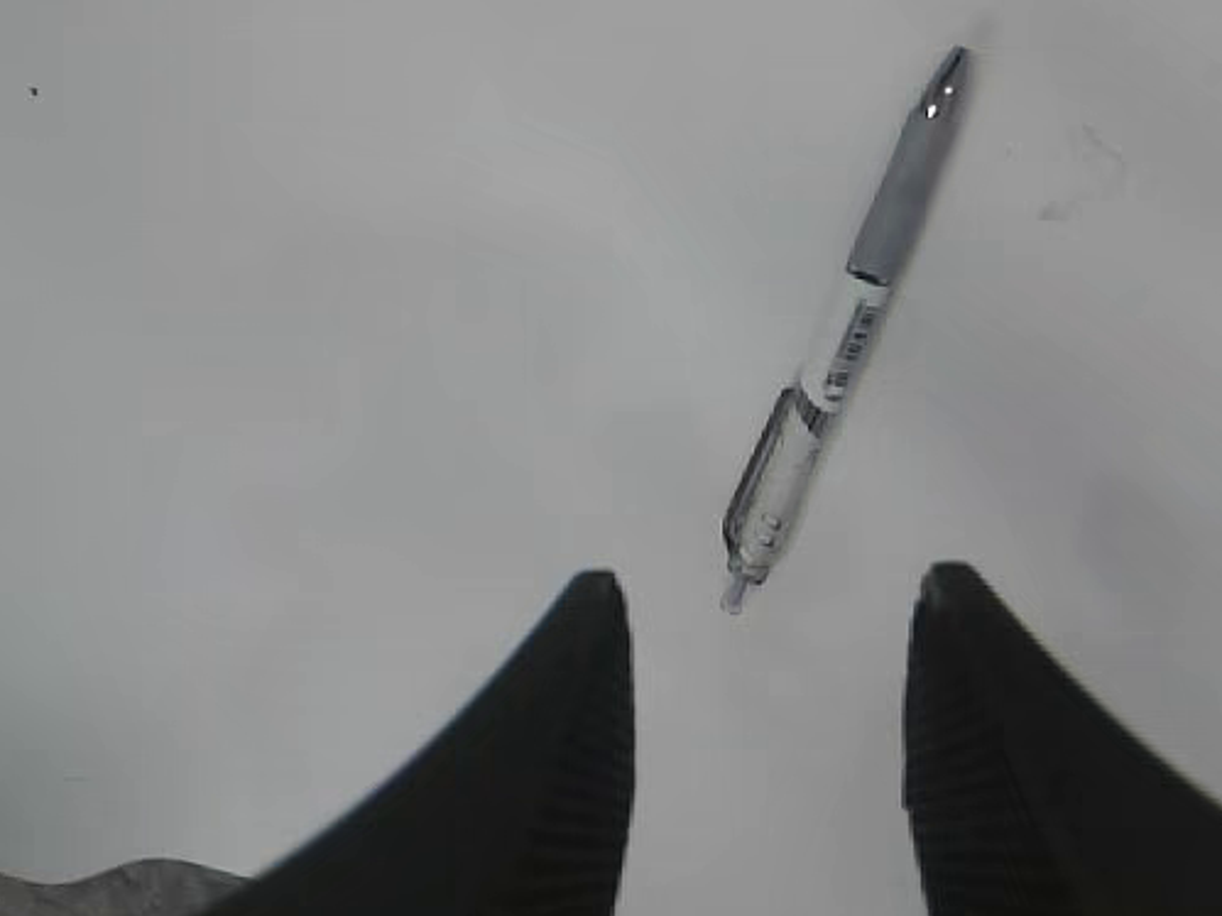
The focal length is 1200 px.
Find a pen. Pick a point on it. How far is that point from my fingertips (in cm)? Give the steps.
Where the fingertips would meet: pixel (762, 603), depth ≈ 12.1 cm
Pen: pixel (836, 356), depth ≈ 29.0 cm
Forward = object depth − fingertip depth = 29.0 − 12.1 = 16.9 cm
Right of the fingertips ≈ 1.6 cm
Down from the fingertips ≈ -2.4 cm
Distance = √(forward² + right² + down²) = √(16.9² + 1.6² + (-2.4)²) = 17.1 cm
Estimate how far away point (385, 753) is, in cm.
36.5
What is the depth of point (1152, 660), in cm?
29.9
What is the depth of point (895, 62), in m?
0.281
